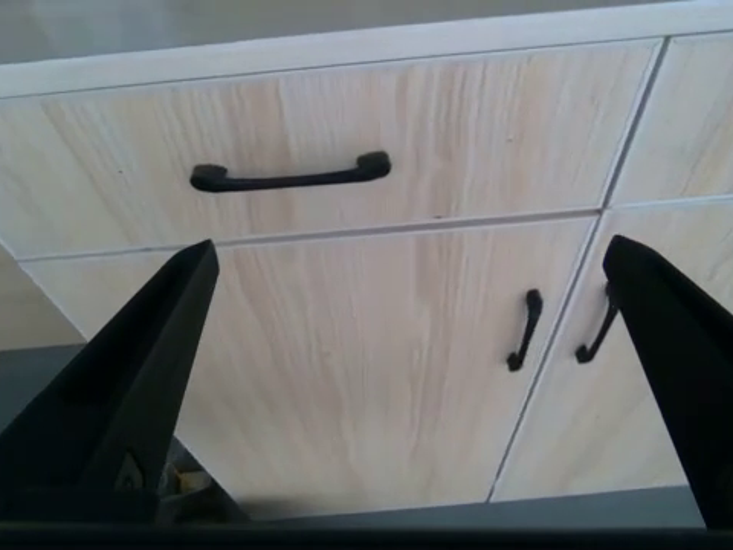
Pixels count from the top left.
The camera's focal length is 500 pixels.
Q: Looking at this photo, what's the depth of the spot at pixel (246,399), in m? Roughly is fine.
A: 0.59 m
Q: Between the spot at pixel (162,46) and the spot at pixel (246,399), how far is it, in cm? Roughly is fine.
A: 41 cm
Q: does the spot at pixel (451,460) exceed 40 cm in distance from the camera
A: Yes
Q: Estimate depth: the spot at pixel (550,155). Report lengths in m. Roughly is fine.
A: 0.34 m
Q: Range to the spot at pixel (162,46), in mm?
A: 306 mm
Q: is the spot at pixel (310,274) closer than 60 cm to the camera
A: Yes
